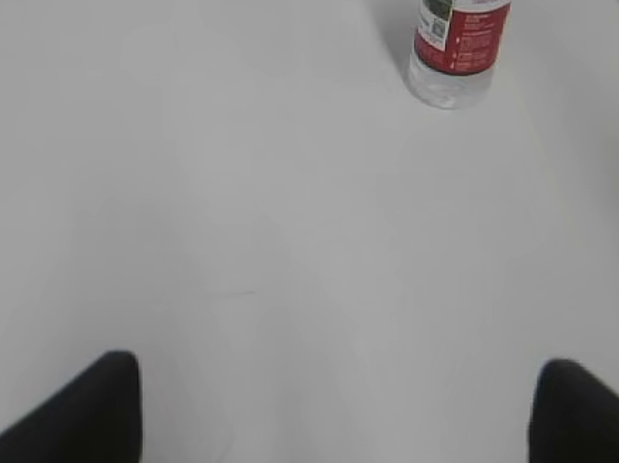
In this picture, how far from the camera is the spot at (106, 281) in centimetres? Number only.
40.5
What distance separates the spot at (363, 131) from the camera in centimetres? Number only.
48.6
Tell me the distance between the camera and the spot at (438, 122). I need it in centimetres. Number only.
49.3
